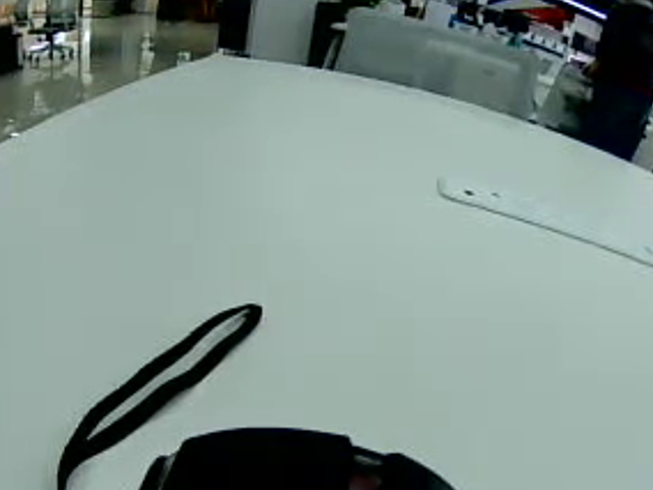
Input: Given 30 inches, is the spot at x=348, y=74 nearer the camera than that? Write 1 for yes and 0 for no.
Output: 0
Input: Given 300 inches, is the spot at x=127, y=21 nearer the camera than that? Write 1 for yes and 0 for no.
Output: 1
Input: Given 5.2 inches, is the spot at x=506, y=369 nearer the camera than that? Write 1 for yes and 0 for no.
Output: 0
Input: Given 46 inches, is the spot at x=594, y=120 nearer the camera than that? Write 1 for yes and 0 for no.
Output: 0
